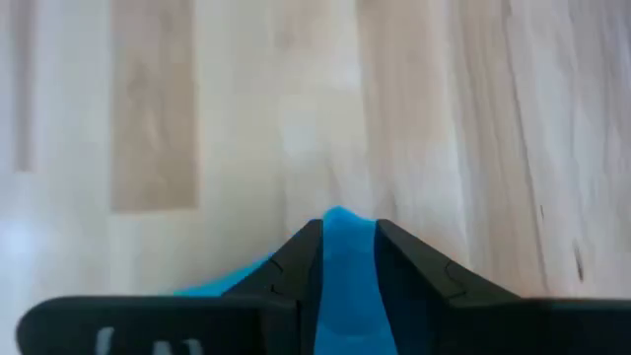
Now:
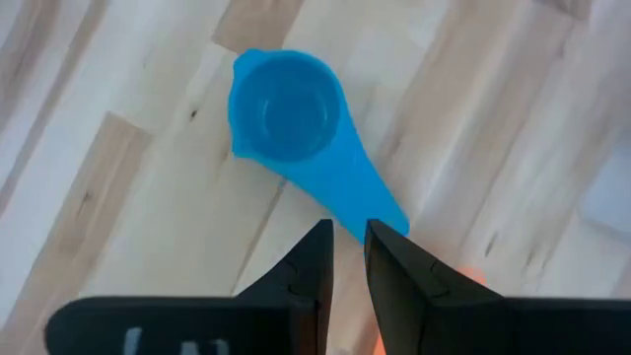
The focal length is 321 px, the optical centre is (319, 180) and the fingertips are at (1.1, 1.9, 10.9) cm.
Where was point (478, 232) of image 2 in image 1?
[553, 254]
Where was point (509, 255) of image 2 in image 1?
[613, 270]
